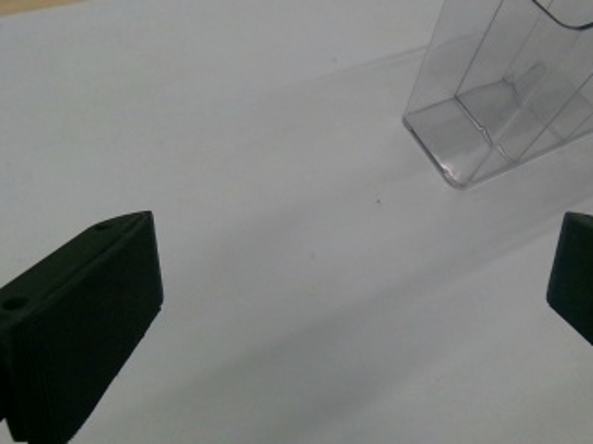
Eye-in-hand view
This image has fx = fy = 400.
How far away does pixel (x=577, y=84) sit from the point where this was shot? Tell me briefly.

Close to 16.3 cm.

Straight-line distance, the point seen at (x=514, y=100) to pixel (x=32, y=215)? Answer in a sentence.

The distance is about 22.6 cm.

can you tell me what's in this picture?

a clear plastic container sits on a white surface near the top right, with two dark gripper fingers showing at the left and right edges.

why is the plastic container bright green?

it isn't green, it's clear

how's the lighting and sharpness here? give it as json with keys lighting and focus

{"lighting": "dim and greyish with soft shadows", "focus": "slightly soft"}

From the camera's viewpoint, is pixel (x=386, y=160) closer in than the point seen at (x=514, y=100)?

No

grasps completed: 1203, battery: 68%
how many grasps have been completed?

1203 grasps

